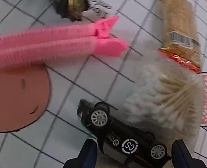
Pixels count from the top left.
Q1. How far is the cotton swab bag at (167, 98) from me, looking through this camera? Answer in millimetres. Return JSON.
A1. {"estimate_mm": 125}

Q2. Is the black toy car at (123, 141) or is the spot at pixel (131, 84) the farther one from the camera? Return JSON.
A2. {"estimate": "spot at pixel (131, 84)"}

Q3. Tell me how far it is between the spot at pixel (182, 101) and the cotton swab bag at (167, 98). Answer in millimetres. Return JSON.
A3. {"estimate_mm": 16}

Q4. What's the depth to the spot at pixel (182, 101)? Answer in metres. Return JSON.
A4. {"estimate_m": 0.130}

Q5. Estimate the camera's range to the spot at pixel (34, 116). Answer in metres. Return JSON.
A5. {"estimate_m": 0.124}

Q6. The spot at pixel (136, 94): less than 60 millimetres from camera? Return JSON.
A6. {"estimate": false}

